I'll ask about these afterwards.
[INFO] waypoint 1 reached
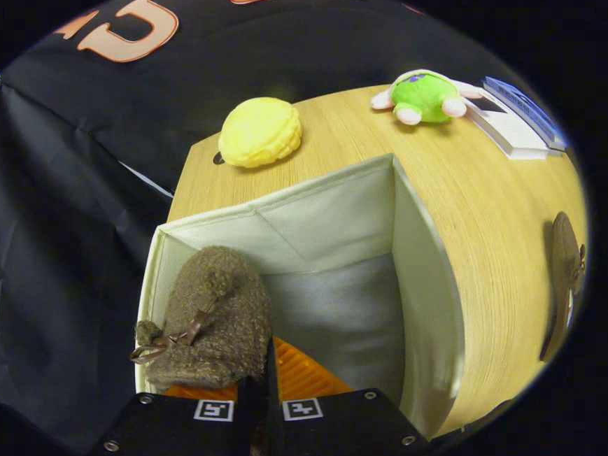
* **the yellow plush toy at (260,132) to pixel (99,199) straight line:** 0.62 metres
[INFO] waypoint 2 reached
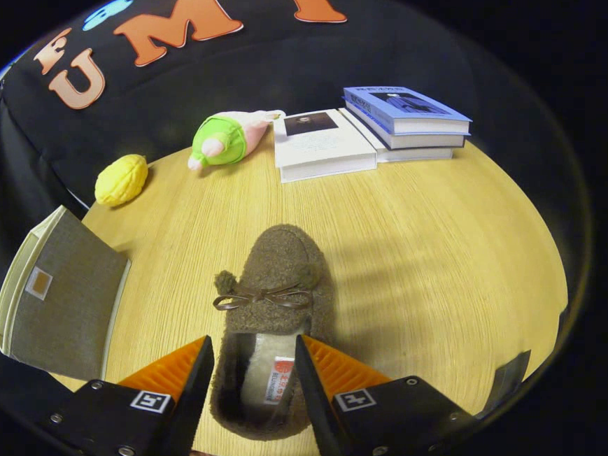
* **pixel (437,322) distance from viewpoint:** 0.19 metres
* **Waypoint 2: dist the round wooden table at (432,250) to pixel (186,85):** 0.78 metres
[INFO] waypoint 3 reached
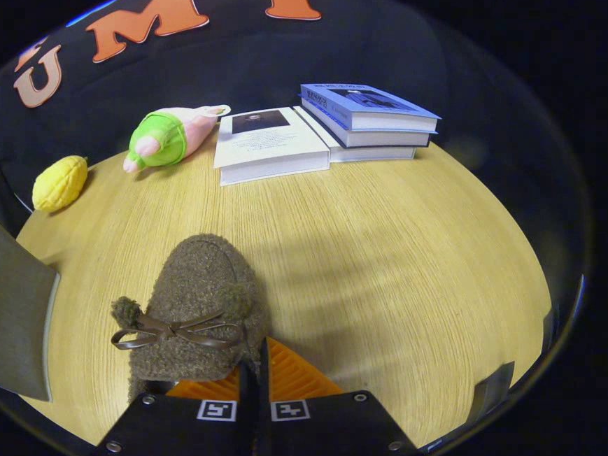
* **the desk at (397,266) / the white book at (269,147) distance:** 0.25 metres
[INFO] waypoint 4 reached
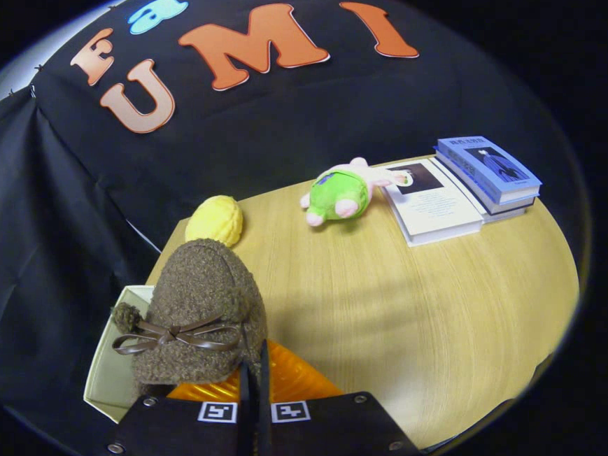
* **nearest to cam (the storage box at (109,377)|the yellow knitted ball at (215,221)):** The storage box
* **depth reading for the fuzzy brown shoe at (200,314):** 0.11 metres
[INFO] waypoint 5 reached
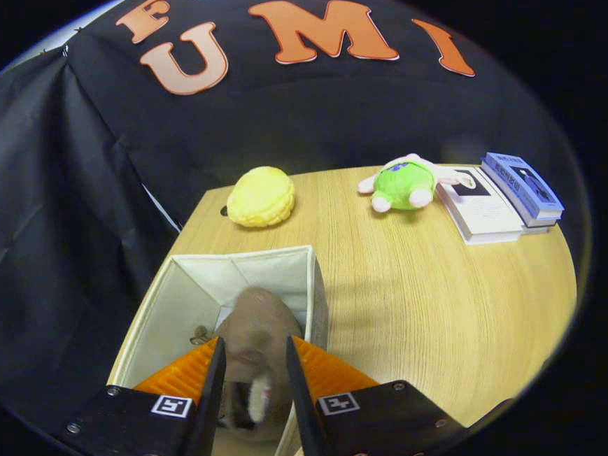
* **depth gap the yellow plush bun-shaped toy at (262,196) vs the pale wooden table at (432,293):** 0.14 metres
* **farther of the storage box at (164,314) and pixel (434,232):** Pixel (434,232)
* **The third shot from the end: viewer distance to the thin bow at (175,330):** 0.10 metres
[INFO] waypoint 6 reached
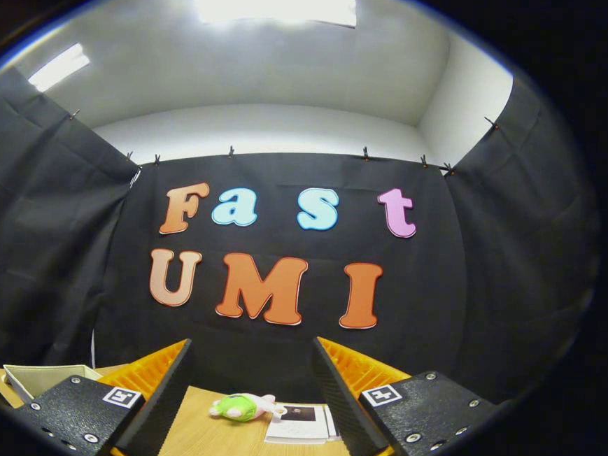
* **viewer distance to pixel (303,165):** 1.28 metres
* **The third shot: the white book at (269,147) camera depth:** 0.32 metres
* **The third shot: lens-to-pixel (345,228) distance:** 0.26 metres
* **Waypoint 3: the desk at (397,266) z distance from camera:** 0.22 metres
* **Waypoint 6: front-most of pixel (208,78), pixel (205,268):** Pixel (205,268)
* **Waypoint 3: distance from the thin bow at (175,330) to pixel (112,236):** 0.28 metres
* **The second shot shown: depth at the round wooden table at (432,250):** 0.25 metres
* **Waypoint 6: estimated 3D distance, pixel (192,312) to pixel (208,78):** 2.36 metres
